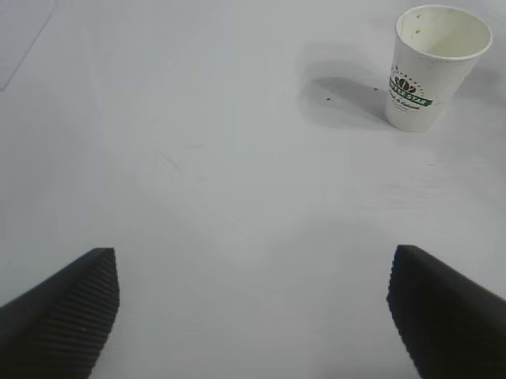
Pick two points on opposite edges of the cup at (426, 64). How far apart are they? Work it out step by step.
Actual span ≈ 7.7 cm
Edges: (395, 42), (458, 87)
Apparent span = √((458 − 395)² + (87 − 42)²) = 77 px
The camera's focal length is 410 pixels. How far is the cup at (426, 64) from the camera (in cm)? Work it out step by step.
Distance = focal length × actual span / apparent span = 410 × 7.7 / 77 = 41.0 cm
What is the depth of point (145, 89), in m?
0.514
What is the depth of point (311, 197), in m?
0.417
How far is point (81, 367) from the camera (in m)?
0.102
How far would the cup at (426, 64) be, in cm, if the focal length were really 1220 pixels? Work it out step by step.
Distance = focal length × actual span / apparent span = 1220 × 7.7 / 77 = 122.0 cm
